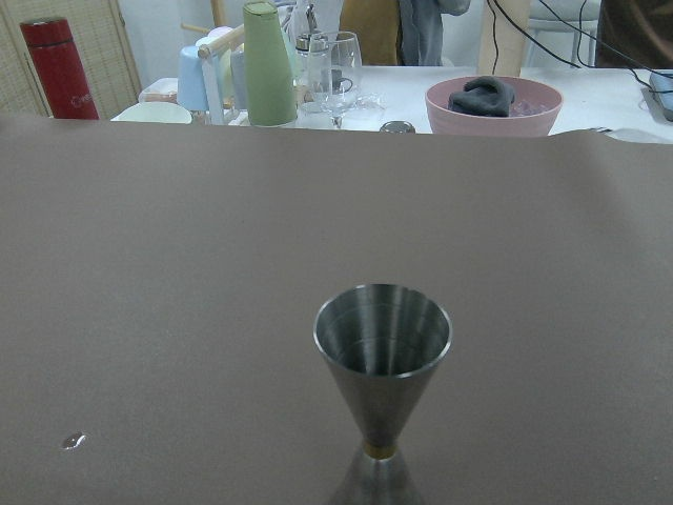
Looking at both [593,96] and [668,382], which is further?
[593,96]

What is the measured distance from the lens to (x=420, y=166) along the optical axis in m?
0.529

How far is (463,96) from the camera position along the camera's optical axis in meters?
0.712

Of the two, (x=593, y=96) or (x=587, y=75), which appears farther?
(x=587, y=75)

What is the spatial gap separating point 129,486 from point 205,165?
38.3 cm

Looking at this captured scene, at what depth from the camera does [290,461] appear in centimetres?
25.6

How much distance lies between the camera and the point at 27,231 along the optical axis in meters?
0.459

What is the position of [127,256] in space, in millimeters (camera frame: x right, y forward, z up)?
(-179, 418, -1)

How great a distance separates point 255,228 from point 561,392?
0.920 feet

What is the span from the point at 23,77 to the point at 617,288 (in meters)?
1.646

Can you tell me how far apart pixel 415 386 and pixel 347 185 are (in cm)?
36.0

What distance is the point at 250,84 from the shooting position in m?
0.669

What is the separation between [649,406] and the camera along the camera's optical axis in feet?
0.891

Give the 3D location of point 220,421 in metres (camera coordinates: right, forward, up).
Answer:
(-0.066, 0.278, -0.094)

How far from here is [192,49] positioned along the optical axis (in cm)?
74.9

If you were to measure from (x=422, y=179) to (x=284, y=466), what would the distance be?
335mm

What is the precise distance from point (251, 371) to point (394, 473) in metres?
0.109

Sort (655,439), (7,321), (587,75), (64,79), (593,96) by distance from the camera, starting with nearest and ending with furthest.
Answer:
(655,439) → (7,321) → (64,79) → (593,96) → (587,75)

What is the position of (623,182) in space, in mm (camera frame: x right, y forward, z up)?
(280, 478, 71)

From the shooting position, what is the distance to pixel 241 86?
2.522ft

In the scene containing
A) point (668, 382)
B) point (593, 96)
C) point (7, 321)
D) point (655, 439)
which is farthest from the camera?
point (593, 96)

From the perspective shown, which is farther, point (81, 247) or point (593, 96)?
point (593, 96)

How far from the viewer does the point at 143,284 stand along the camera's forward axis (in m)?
0.384
